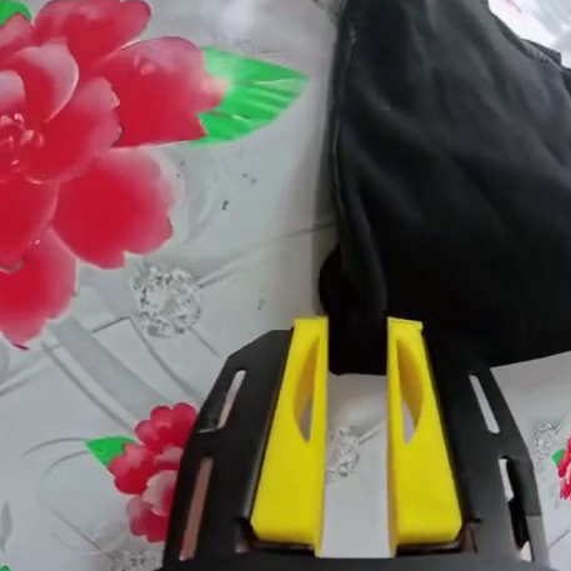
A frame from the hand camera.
1. camera to the point at 417,266 distance pls
Give it in inches. Reply in plain English.
7.6 inches.
2. quick q: the point at 69,500 farther from cam than the point at 521,125?
No.
3. Tell me if the point at 159,219 is nearer to the camera than 9 inches.
Yes.
4. How far does the point at 143,516 lie from the point of view of this shot? Give it in inches. Reply in plain English.
Around 6.0 inches.
5. Could you check if the point at 555,482 is closer to the camera than 4 inches?
No.
6. Quick one: depth of the point at 260,566? Give it in inches. Reply in plain English.
The camera is 1.8 inches from the point at 260,566.
7. How far apart are the point at 555,482 and the point at 521,125 in real space, point to point? Give it in inches. Reply in plain English.
~12.8 inches
